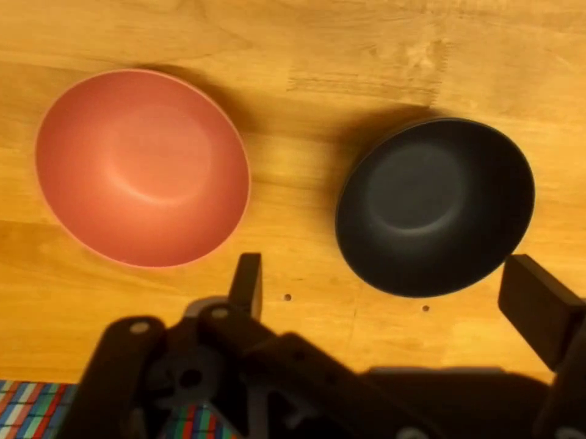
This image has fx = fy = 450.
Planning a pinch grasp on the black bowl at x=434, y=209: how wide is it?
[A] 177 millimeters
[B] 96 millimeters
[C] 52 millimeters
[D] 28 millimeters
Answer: [A]
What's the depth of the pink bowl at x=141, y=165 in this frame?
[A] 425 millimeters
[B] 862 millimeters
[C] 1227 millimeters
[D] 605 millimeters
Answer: [A]
